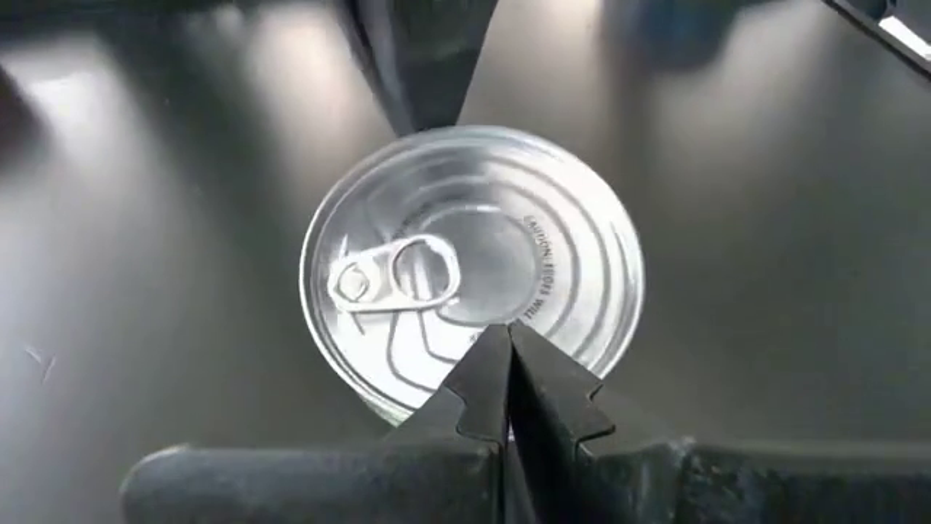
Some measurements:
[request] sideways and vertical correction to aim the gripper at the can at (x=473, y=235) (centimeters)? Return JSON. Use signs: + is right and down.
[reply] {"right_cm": -0.9, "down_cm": -2.2}
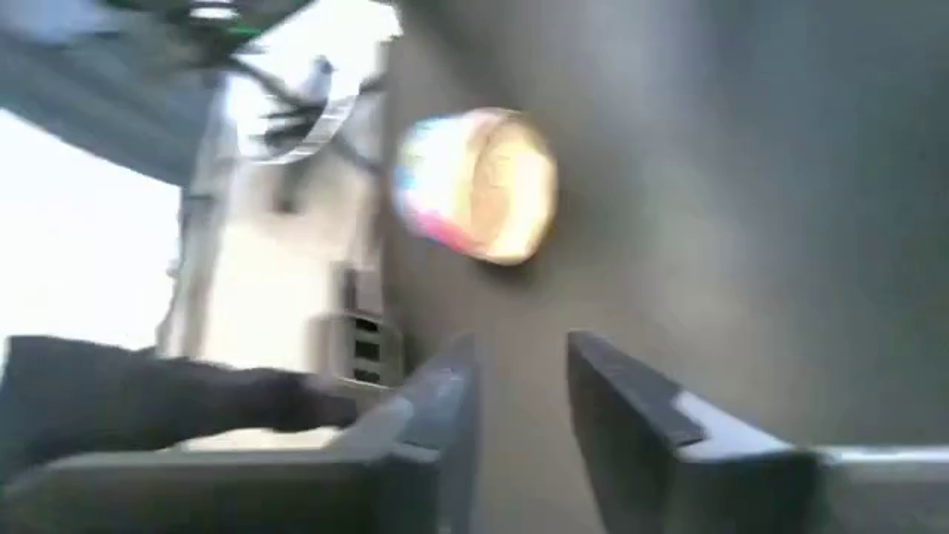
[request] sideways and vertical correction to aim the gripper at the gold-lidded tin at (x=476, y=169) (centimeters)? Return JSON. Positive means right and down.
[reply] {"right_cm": -1.5, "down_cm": -1.3}
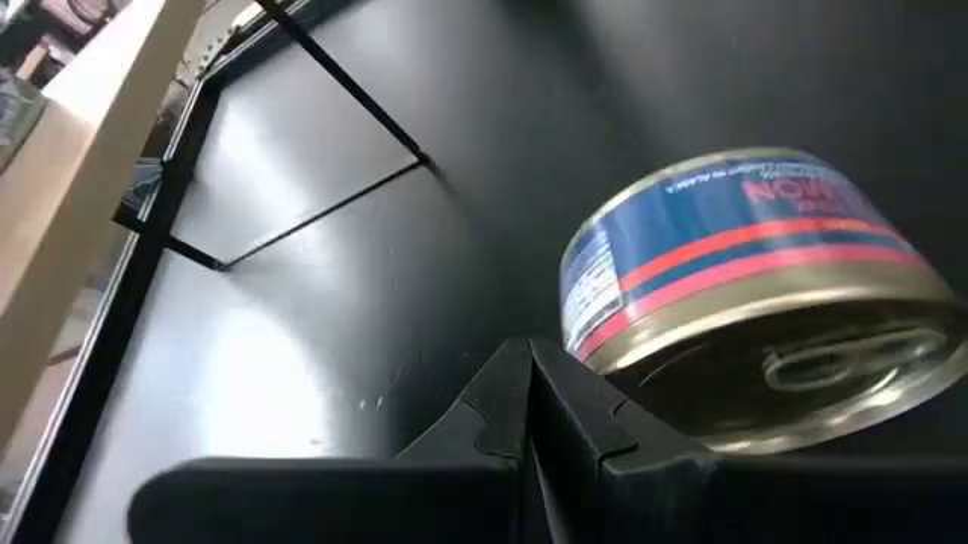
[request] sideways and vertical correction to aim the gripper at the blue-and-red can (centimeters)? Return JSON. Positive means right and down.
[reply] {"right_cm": 3.7, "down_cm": -2.1}
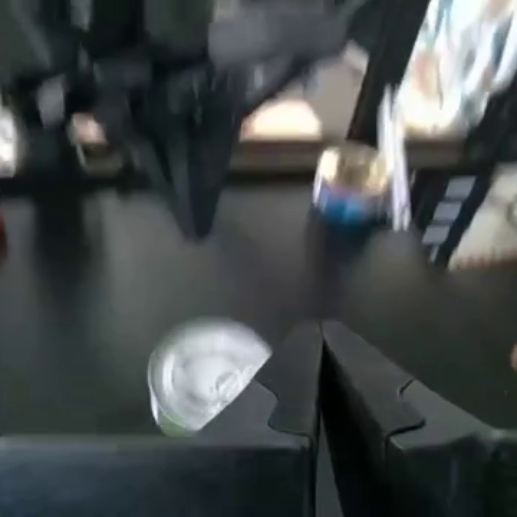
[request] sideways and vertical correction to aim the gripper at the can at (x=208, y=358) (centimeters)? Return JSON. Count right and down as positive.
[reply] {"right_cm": -6.3, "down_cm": 12.8}
